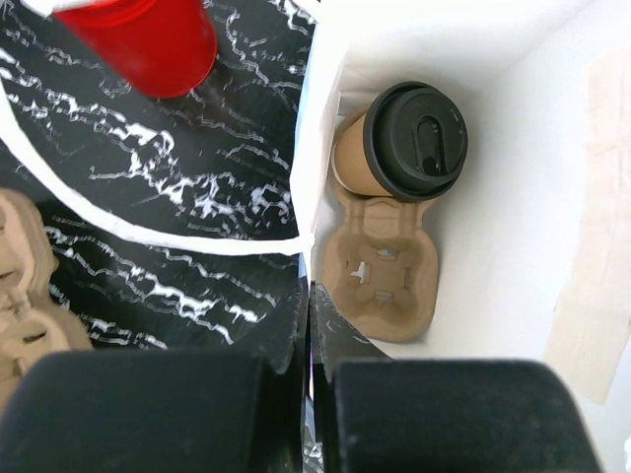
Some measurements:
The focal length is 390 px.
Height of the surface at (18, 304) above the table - 6.5 cm
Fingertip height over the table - 24.8 cm
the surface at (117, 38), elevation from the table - 11.4 cm
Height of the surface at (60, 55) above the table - 0.0 cm
